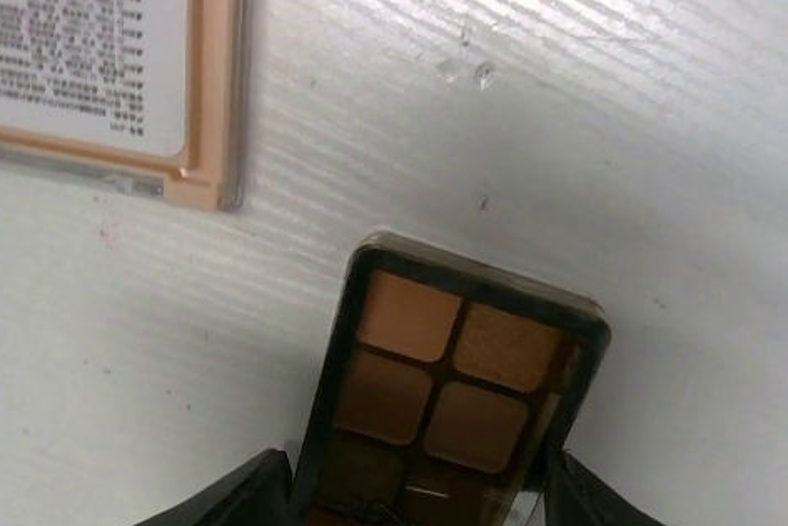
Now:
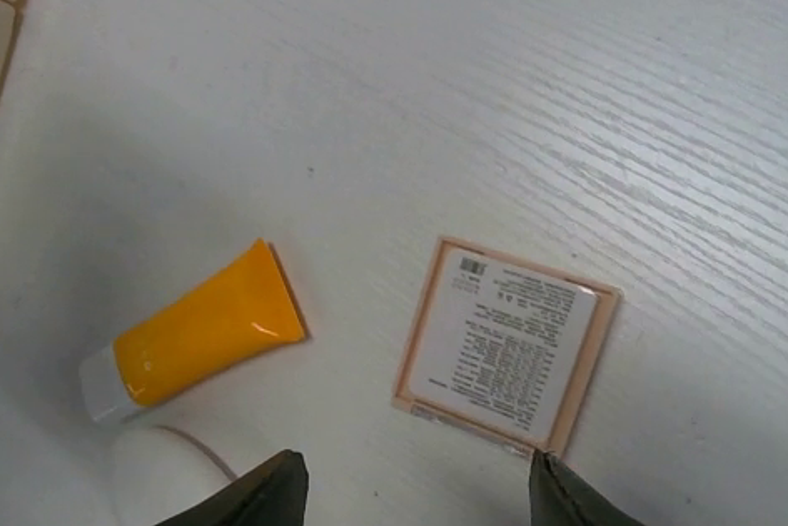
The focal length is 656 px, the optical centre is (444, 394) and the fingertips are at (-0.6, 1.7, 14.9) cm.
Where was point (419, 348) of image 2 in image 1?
out of view
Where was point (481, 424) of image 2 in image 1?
[45, 143]
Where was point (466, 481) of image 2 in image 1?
[92, 272]
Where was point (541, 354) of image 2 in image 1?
out of view
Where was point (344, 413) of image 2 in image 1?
out of view
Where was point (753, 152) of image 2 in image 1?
out of view
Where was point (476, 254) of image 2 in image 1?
out of view
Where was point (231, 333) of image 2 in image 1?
out of view
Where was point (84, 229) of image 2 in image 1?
out of view
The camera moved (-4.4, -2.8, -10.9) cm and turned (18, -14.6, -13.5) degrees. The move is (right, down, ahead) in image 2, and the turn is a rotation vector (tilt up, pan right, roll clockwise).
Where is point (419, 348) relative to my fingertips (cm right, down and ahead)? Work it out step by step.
Same point in image 1: out of view, so can't triangulate
Estimated depth ≈ 25.2 cm
Right of the camera = (x - centre x) × depth / focal length = (419 - 444) × 25.2 / 656 = -1.0 cm
Down from the camera = (y - centre y) × depth / focal length = (348 - 394) × 25.2 / 656 = -1.8 cm
Offset = (right, down, depth) - fingertips = (-1.0, -1.8, 25.2) - (-0.6, 1.7, 14.9) = (-0.4, -3.5, 10.3) cm
Would the fingertips close on that exact spot? no
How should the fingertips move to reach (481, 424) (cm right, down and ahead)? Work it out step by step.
Same point in image 1: (45, 143)
Lens distortion: small
With the camera's turn undone = (45, 143) rotated by (-18, 14.6, 13.5) degrees = (301, 320)
Disparity in x = 301 - 481 = -180 px
Pixels from centre = 301 - 444 = -143 px
Depth = (focal length × move right - pixels from centre × move ahead) / disparity = (656 × (-4.4) - (-143) × (-10.9)) / (-180) = (-2886.4 - 1558.7) / (-180) = -4445.1 / (-180) = 24.7 cm
Right of the camera = (x - centre x) × depth / focal length = (481 - 444) × 24.7 / 656 = 1.4 cm
Down from the camera = (y - centre y) × depth / focal length = (424 - 394) × 24.7 / 656 = 1.1 cm
Offset = (right, down, depth) - fingertips = (1.4, 1.1, 24.7) - (-0.6, 1.7, 14.9) = (2.0, -0.6, 9.8) cm
Would the fingertips close on that exact spot? no
